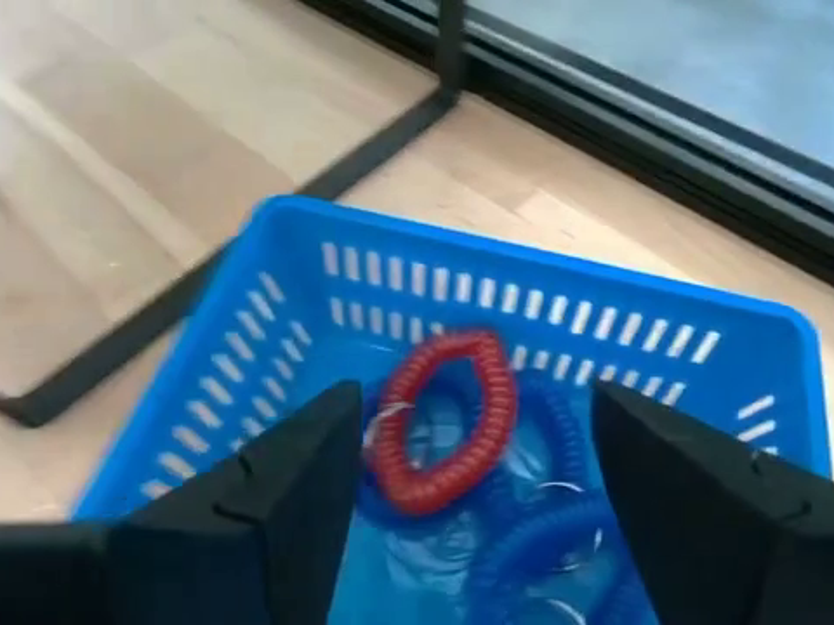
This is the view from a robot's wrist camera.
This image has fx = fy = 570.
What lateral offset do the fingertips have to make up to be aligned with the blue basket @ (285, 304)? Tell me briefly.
Maybe 5.5 cm left.
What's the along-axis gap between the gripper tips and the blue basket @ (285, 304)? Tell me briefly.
Approx. 6.9 cm.
